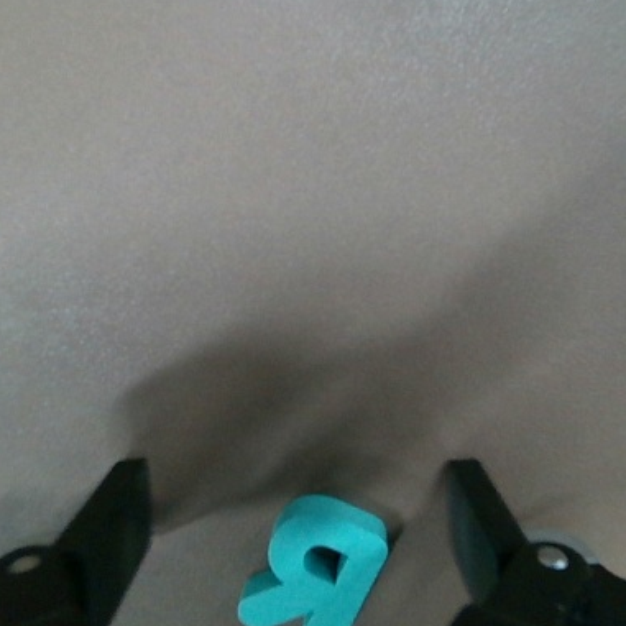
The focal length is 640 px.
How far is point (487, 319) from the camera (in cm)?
14.1
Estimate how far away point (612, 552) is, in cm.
14.7
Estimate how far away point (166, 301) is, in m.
0.144
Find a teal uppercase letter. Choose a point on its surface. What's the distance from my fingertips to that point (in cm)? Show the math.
Where the fingertips would meet: at (298, 477), depth ≈ 16.4 cm
Teal uppercase letter: at (327, 551), depth ≈ 14.9 cm
Ahead = object depth − fingertip depth = 14.9 − 16.4 = -1.5 cm
Right of the fingertips ≈ 0.8 cm
Down from the fingertips ≈ 1.2 cm
Straight-line distance = √(ahead² + right² + down²) = √((-1.5)² + 0.8² + 1.2²) = 2.1 cm
